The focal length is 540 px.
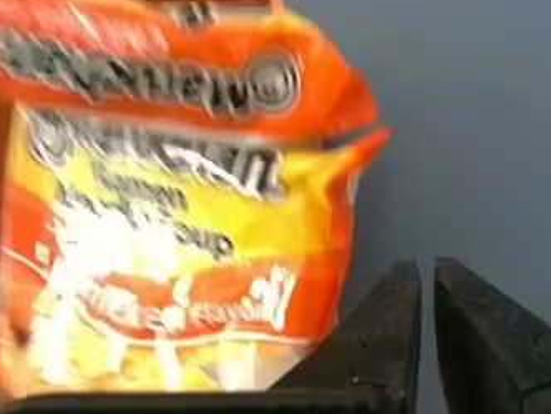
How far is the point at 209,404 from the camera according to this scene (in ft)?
0.121

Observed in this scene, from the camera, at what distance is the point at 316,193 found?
13.6cm

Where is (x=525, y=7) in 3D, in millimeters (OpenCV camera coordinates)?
(98, -79, 196)

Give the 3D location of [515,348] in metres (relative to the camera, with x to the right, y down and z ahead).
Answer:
(0.030, 0.018, 0.064)

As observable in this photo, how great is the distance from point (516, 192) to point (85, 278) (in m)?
0.151

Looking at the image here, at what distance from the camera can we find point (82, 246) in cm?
16.4

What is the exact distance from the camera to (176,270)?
0.489 feet

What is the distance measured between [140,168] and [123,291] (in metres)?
0.034

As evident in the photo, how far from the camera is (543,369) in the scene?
5.8cm

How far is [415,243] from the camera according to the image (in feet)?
0.695

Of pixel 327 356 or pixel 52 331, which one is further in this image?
pixel 52 331

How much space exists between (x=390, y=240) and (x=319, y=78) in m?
0.107

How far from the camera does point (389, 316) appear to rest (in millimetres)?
76

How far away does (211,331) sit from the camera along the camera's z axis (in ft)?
0.480

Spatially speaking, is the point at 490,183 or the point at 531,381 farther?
the point at 490,183

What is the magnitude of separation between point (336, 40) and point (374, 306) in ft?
0.568

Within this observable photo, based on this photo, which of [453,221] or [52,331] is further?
[453,221]

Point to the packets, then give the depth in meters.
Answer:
[175, 216], 0.148 meters
